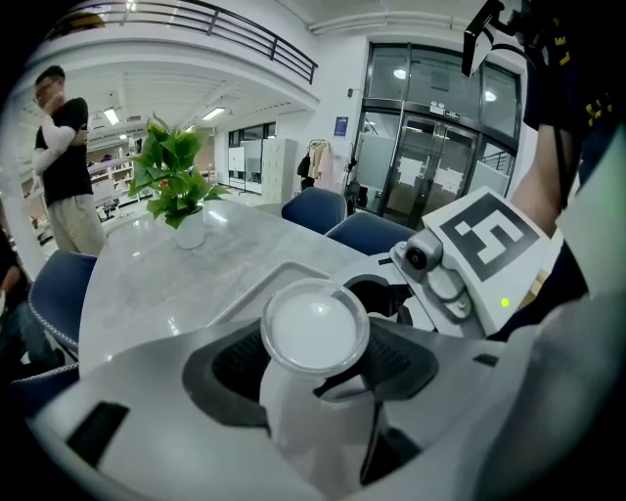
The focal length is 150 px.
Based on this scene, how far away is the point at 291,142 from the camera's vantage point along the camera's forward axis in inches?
134.36

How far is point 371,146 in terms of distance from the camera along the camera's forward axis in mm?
2820

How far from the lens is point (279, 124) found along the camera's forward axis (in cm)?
359.0

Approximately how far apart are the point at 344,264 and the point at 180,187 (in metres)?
0.445

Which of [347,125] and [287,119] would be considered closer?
[347,125]

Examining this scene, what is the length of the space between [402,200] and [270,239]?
3465mm

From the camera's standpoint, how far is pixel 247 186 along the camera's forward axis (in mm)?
5057

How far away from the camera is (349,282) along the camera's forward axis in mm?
129

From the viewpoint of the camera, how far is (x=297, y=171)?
3.238m

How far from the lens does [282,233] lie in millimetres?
482

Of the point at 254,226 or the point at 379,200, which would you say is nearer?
the point at 254,226

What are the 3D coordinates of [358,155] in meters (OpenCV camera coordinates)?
(1.077, -2.157, 3.055)

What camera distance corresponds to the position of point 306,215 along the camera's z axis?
2.906 feet

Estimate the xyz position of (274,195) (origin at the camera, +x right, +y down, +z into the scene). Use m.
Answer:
(-1.118, -1.503, 4.091)

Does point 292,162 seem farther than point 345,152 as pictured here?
Yes

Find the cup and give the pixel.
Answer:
[313, 328]

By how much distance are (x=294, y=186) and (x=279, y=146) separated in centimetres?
118.4

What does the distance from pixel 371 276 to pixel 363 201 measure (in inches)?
146.11
